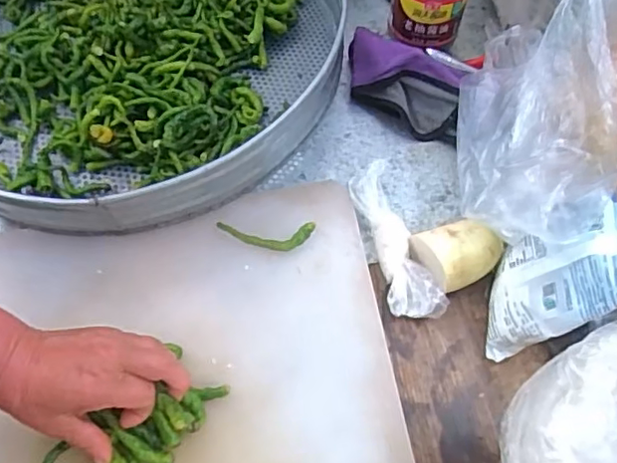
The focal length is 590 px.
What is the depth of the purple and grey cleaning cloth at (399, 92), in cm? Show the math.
Endpoints: (349, 67), (457, 109)
Real size ≈ 13.3 cm
Size in the image = √((457 - 349)² + (109 - 67)²) = 116 px
Distance from the camera = focal length × real size / size in the image = 590 × 13.3 / 116 = 67.6 cm
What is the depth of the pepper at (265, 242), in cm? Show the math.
Endpoints: (217, 228), (315, 228)
Real size ≈ 9.5 cm
Size in the image = 315 - 217 = 98 px
Distance from the camera = focal length × real size / size in the image = 590 × 9.5 / 98 = 57.2 cm
